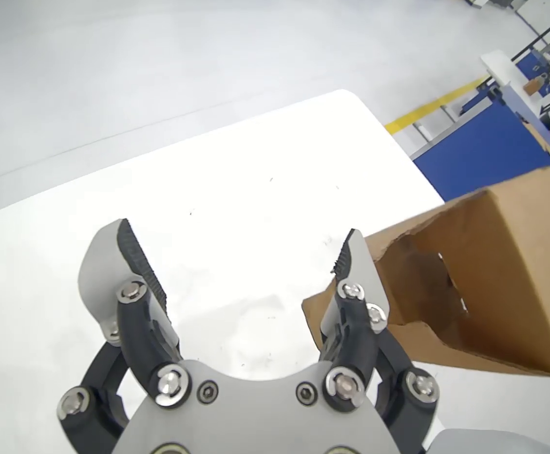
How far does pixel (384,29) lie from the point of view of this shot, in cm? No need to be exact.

Close to 270 cm.

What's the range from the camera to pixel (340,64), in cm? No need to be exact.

Roughly 207 cm from the viewpoint.

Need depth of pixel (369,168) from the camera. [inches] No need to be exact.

23 in or so.

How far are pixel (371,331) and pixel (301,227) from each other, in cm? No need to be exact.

My estimate is 39 cm.

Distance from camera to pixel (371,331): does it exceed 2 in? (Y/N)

Y

